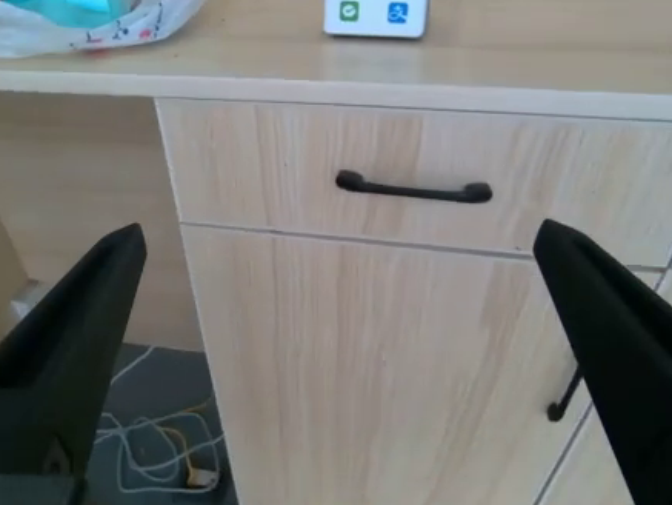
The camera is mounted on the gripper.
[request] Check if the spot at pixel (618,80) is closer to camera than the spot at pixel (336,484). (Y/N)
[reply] Y
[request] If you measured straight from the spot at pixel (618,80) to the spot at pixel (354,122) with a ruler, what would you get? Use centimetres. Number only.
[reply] 20.2
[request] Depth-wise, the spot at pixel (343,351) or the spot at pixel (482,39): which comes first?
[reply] spot at pixel (482,39)
